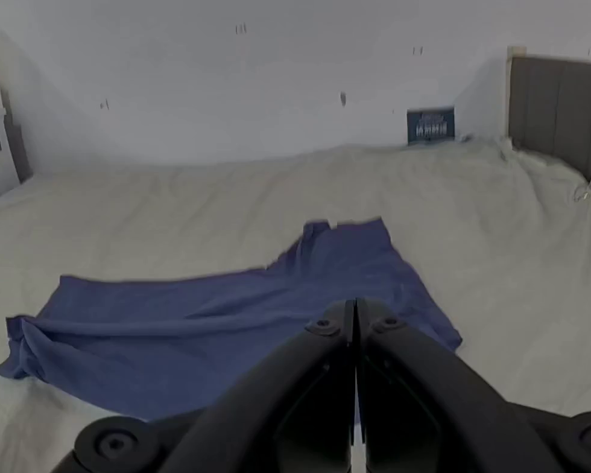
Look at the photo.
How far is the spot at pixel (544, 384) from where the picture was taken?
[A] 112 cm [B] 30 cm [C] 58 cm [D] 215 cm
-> [B]
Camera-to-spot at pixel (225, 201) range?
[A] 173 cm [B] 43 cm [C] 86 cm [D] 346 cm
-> [C]
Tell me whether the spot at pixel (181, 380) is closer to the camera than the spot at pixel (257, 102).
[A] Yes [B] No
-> [A]
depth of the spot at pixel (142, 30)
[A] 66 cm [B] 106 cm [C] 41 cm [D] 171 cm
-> [B]
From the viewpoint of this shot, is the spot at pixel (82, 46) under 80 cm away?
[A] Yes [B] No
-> [B]
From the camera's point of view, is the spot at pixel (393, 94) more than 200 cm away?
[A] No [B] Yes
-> [A]
